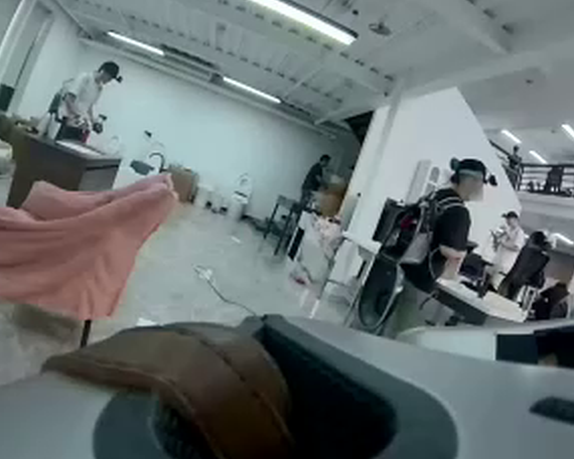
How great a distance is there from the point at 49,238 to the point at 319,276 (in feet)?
10.778

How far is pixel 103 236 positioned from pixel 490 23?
9.769 ft

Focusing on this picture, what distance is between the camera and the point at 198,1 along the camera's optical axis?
2908 mm

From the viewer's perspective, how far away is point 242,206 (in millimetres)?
4978

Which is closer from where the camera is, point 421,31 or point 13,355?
point 13,355

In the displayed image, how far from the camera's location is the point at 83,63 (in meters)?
4.029

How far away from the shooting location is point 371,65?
3515mm

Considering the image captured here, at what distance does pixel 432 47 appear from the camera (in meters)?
2.621

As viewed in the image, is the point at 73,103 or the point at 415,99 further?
the point at 415,99

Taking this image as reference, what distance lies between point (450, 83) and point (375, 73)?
3.791 feet

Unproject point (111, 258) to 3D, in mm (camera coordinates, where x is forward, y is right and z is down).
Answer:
(990, -619, 122)

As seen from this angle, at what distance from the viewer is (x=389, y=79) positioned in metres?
3.701

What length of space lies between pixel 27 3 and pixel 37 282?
516.0 cm

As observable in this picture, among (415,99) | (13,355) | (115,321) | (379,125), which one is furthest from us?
(379,125)

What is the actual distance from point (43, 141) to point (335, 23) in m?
2.552

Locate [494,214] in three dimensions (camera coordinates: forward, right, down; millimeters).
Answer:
(5167, 3849, -162)

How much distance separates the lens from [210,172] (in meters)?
4.760

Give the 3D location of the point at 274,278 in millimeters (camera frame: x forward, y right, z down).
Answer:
(3413, -131, 552)

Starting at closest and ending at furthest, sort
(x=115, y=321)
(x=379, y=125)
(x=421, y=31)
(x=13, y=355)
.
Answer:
(x=13, y=355), (x=115, y=321), (x=421, y=31), (x=379, y=125)

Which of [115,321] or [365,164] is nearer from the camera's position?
[115,321]

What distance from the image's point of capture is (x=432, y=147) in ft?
13.463

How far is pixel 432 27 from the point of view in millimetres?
2298

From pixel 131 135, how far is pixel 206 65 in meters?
1.697
